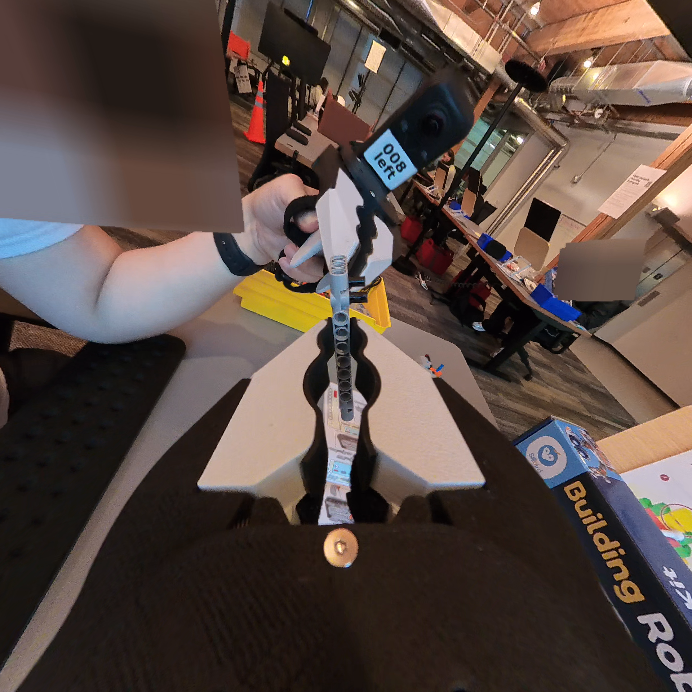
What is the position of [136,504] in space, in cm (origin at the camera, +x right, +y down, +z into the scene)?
(-4.4, 3.3, 6.0)

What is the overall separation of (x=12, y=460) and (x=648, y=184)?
4024 mm

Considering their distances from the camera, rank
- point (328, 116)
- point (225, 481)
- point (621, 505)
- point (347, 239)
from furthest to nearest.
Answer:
point (328, 116), point (621, 505), point (347, 239), point (225, 481)

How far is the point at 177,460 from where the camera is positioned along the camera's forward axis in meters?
0.07

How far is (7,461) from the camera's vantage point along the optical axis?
0.805 feet

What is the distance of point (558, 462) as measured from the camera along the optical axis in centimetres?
30.6

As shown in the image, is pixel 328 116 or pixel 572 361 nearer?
pixel 328 116

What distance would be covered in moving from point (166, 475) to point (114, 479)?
12.15 inches

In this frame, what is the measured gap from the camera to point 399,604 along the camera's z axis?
44mm

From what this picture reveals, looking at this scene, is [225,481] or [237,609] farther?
[225,481]

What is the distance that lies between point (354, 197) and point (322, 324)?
0.377 feet

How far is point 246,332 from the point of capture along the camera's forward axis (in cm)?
51.6

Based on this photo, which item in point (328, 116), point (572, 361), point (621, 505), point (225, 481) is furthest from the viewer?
point (572, 361)

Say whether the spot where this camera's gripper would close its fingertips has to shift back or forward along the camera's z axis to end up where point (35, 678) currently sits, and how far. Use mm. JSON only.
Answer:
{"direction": "back", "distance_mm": 113}

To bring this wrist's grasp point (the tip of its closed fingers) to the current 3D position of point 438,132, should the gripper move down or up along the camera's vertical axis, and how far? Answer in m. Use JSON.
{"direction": "up", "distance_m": 0.144}

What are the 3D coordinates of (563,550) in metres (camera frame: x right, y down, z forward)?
(0.040, 0.038, 0.053)

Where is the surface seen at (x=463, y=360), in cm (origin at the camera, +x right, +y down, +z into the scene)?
(34.6, 4.3, 85.6)

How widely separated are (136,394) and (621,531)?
492mm

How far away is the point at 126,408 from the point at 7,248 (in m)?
0.18

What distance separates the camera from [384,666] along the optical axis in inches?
1.52

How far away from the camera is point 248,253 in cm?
29.2

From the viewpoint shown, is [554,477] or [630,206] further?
[630,206]

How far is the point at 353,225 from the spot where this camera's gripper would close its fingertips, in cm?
5.8

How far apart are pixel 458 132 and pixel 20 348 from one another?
66.2 cm

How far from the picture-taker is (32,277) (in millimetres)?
288

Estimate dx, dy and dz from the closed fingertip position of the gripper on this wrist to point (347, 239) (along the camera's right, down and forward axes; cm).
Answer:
(0.2, -4.5, 0.5)

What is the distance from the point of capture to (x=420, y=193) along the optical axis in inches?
178.77
